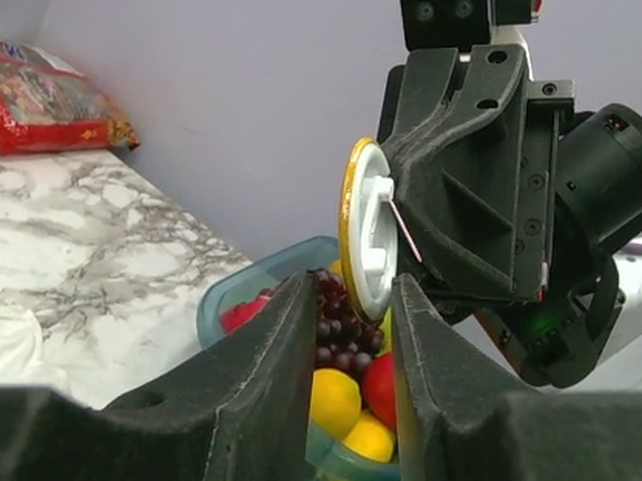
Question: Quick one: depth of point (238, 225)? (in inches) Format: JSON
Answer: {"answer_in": 34.4}

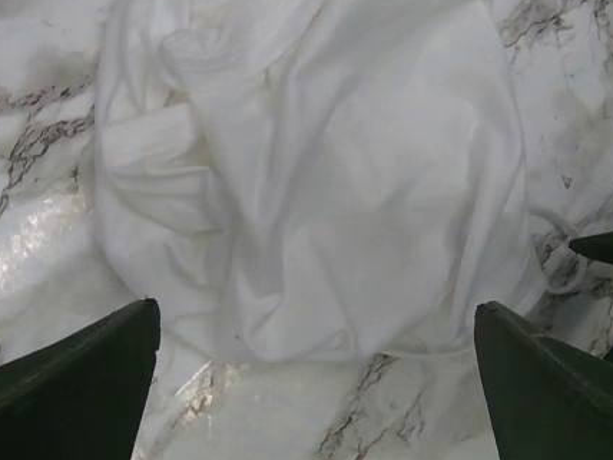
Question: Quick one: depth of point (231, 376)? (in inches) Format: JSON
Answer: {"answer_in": 11.2}

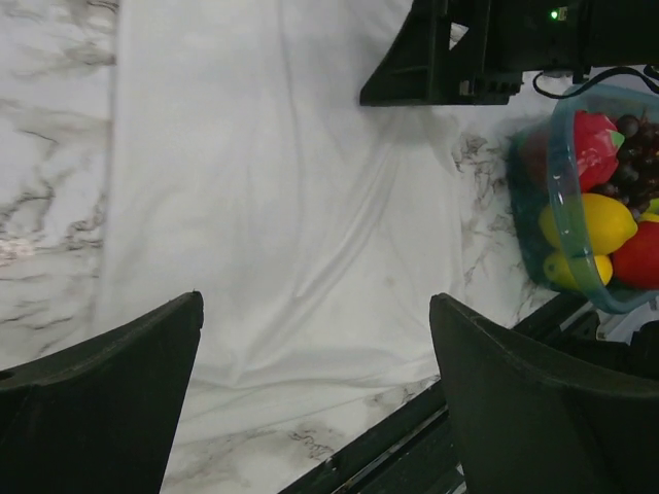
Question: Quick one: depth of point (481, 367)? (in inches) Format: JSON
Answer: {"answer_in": 4.0}

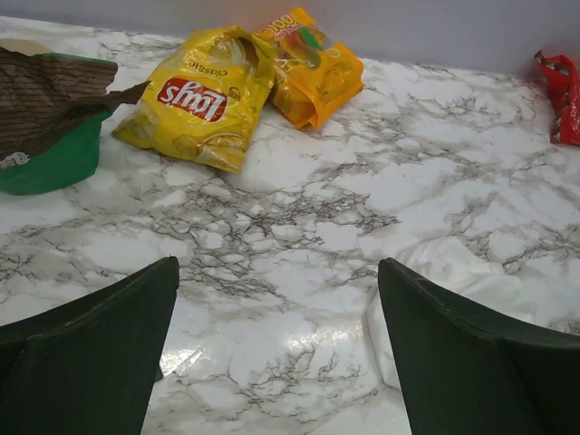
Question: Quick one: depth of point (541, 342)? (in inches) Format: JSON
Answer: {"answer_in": 2.6}

